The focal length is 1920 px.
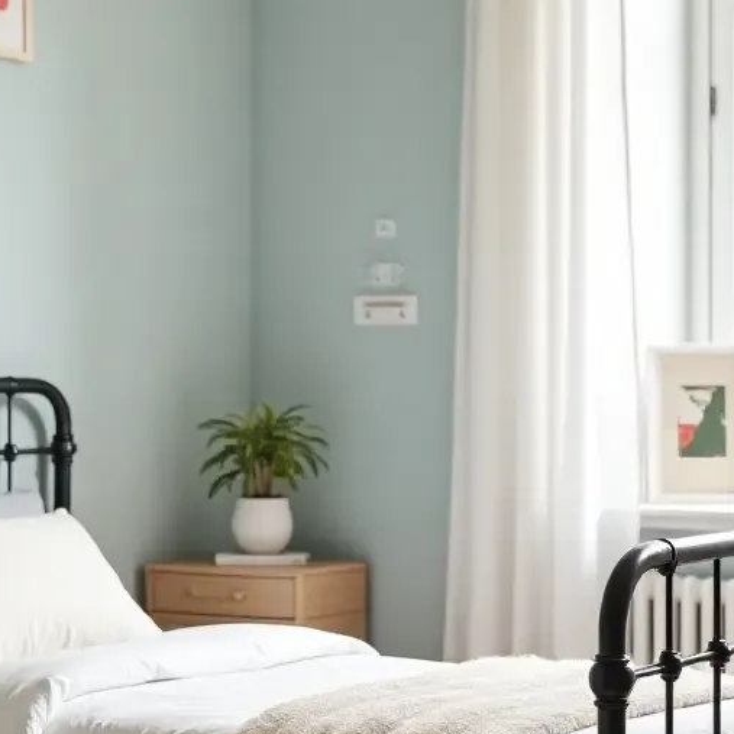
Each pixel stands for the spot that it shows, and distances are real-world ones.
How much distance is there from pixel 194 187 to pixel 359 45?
0.55m

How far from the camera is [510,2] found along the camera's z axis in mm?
4506

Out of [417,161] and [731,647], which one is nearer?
[731,647]

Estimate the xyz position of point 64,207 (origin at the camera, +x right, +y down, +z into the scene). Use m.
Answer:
(-0.70, -0.37, 4.46)

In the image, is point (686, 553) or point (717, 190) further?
point (717, 190)

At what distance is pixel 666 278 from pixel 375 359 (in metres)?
0.75

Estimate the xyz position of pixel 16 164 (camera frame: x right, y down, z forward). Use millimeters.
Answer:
(-792, -458, 4333)

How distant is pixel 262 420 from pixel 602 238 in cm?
94

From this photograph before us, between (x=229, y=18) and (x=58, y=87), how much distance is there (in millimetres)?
690

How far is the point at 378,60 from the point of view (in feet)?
15.9

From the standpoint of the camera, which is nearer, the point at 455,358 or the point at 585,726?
the point at 585,726

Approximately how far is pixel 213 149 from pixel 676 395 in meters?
1.34

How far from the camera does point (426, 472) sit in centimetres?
473

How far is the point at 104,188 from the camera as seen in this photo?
458 cm

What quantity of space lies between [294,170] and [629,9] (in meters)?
0.97

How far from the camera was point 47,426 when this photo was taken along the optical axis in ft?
14.5

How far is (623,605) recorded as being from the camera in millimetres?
2586

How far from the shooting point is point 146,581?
4.63 meters

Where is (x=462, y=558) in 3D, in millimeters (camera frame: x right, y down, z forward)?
(225, 451, 4508)

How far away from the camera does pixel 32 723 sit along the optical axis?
3.13 meters

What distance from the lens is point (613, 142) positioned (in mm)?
4462
